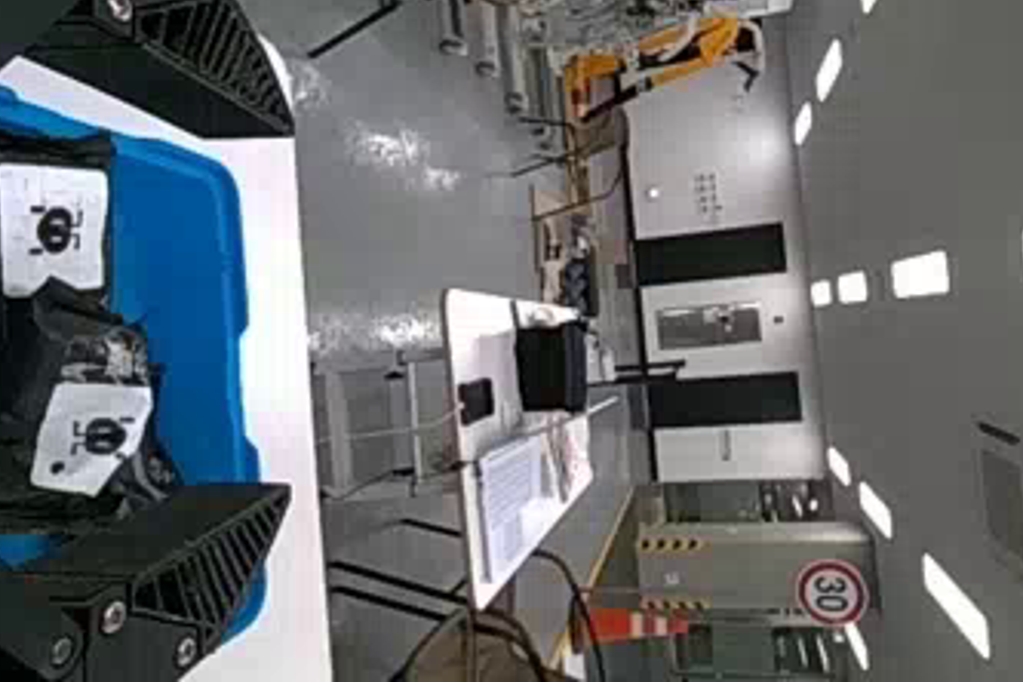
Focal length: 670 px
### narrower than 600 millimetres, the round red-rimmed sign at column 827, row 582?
yes

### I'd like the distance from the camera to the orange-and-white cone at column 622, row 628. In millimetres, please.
4485 millimetres

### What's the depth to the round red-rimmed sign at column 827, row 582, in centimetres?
449.3 centimetres

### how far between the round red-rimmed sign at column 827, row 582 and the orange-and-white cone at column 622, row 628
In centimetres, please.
143.4 centimetres

